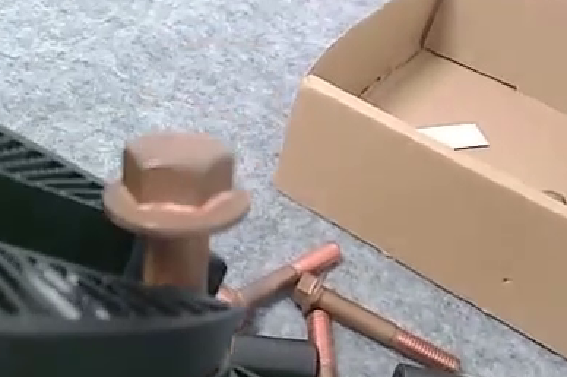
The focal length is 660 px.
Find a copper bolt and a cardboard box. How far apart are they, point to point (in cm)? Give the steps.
Copper bolt: pixel (311, 295), depth ~ 28.0 cm
Cardboard box: pixel (487, 47), depth ~ 41.2 cm
Gap across the image ~ 19.6 cm
Depth gap = 41.2 - 28.0 = 13.2 cm
Straight-line distance = sqrt(gap across the image**2 + depth gap**2) = sqrt(19.6**2 + 13.2**2) = 23.6 cm
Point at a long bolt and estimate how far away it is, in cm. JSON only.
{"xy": [322, 259], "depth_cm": 30.4}
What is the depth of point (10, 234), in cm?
10.7
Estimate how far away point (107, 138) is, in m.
0.350
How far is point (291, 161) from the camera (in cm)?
31.6
